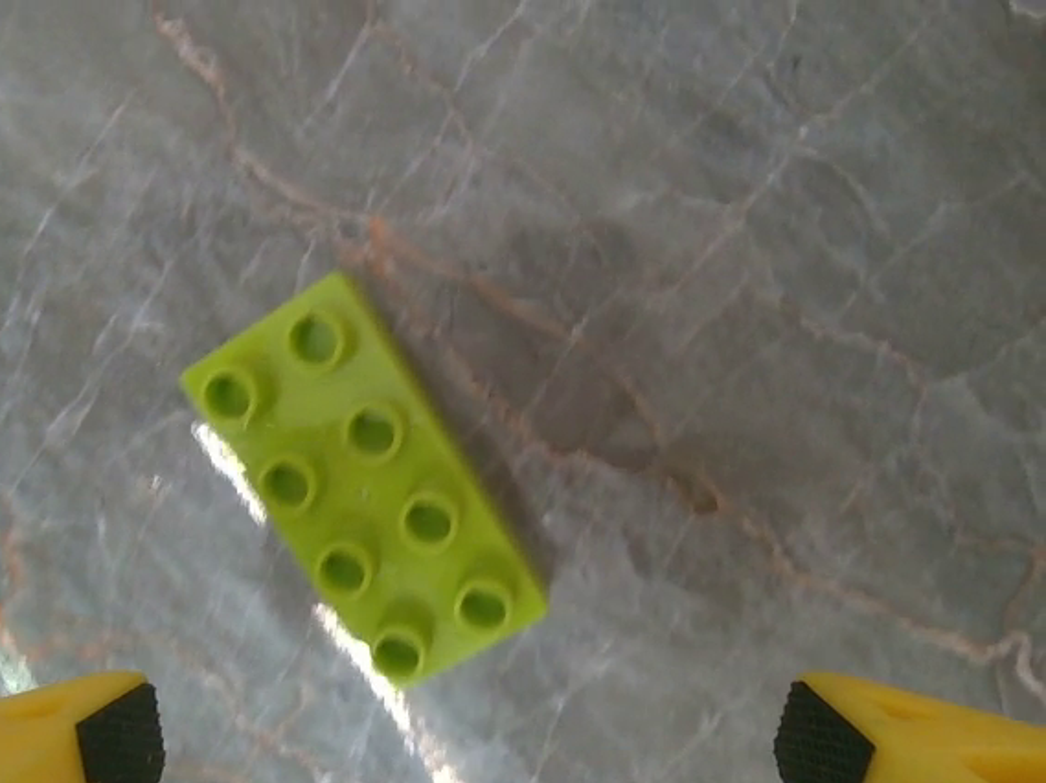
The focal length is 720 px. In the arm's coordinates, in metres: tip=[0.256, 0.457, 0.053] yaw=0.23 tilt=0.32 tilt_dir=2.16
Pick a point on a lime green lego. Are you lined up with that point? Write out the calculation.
Lime green lego: at (370, 491)
Spot straight below the gripper: (482, 637)
Offset right in the image ~ -0.017 m
Offset up in the image ~ 0.023 m
Image right, in the arm's axes = (cos(yaw), sin(yaw)) = (cos(0.23), sin(0.23)) = (0.974, 0.228)
Image up, in the arm's axes = (-sin(yaw), cos(yaw)) = (-0.228, 0.974)
Move = offset right * image right + offset up * image up = -0.017 * (0.974, 0.228) + 0.023 * (-0.228, 0.974) = (-0.022, 0.019) m
Goal = tip + move = (0.256, 0.457) + (-0.022, 0.019) = (0.234, 0.476) m
Distance to move = sqrt((-0.022)**2 + 0.019**2) = 0.029 m
Lined up (within 0.02 m)? 0.029 >= 0.02, so no
